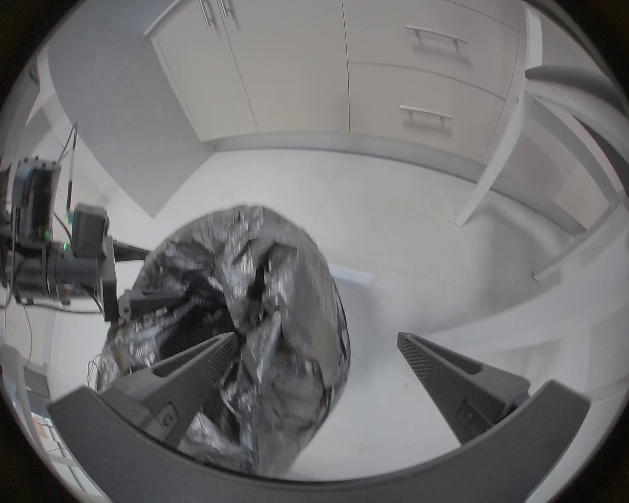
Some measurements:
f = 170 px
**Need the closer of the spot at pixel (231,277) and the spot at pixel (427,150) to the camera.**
the spot at pixel (231,277)

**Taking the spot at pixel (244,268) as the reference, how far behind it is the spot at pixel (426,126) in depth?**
approx. 26 cm

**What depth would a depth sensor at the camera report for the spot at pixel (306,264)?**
approx. 11 cm

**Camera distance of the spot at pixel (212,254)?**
approx. 17 cm

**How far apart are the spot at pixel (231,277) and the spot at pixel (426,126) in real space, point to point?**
approx. 62 cm

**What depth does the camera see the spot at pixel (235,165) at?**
approx. 70 cm

